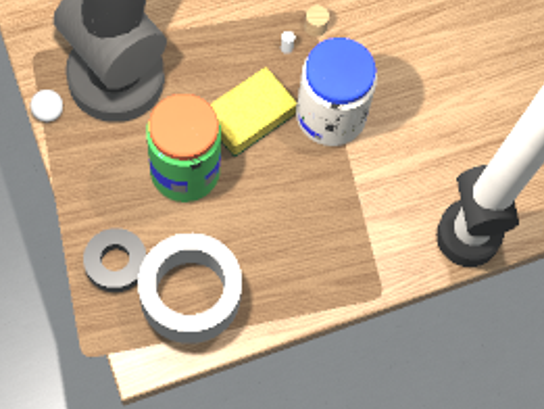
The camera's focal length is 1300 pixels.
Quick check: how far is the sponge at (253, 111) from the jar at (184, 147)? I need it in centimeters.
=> about 15cm
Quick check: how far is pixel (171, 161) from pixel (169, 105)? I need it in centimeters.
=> about 6cm
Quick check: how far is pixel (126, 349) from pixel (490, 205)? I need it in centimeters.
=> about 43cm
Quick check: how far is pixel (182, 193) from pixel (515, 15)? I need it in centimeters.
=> about 49cm
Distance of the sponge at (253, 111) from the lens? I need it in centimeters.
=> about 152cm
